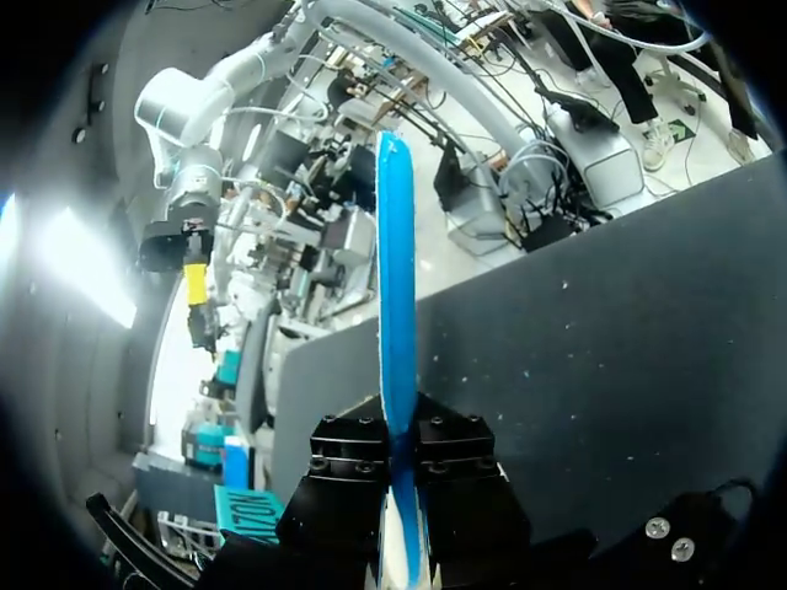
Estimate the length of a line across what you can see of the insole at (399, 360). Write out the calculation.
Real size ~ 1.2 cm
Edges: (380, 361), (416, 360)
Apparent size = sqrt((416 - 380)**2 + (361 - 360)**2) = 36 px
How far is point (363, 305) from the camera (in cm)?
198.1
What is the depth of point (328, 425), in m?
0.081
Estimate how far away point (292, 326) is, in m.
1.297
